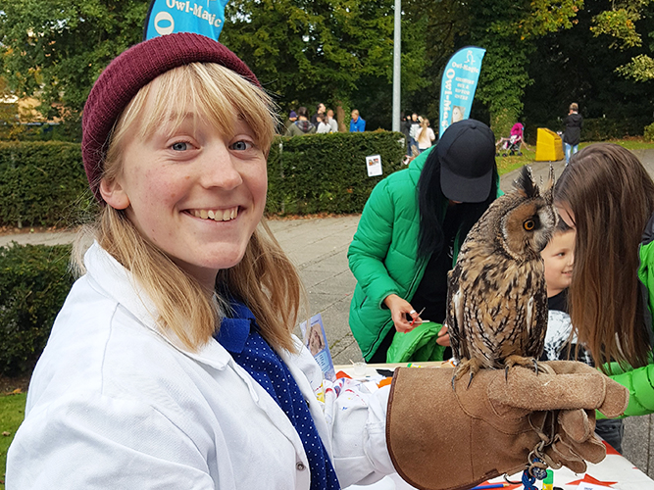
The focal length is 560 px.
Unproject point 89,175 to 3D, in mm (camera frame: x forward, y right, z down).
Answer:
(1334, -566, -165)

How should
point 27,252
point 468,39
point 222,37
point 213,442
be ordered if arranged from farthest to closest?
point 468,39, point 222,37, point 27,252, point 213,442

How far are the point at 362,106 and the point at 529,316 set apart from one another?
3120 cm

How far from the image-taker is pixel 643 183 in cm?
236

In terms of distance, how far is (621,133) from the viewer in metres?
27.9

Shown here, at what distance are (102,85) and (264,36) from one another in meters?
21.5

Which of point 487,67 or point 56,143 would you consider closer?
point 56,143

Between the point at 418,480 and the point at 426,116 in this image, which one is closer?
the point at 418,480

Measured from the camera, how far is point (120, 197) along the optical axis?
1.27 metres

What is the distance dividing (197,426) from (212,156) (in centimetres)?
56

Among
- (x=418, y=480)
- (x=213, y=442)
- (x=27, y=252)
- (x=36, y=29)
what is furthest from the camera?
(x=36, y=29)

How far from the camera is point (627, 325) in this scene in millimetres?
2342

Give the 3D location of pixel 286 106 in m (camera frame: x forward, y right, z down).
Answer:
(24.52, -1.76, -6.08)

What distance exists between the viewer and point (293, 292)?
1746mm

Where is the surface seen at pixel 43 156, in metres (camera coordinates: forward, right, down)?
(11.70, -5.92, -1.86)

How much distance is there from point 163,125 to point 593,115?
33527 millimetres

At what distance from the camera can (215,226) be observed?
124 cm

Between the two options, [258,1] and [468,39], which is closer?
[258,1]

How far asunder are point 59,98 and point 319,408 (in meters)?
21.1

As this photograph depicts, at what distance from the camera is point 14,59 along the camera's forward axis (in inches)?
723

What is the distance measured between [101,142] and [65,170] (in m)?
11.7

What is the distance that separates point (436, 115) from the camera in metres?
32.0

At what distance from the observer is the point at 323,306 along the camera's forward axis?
694cm
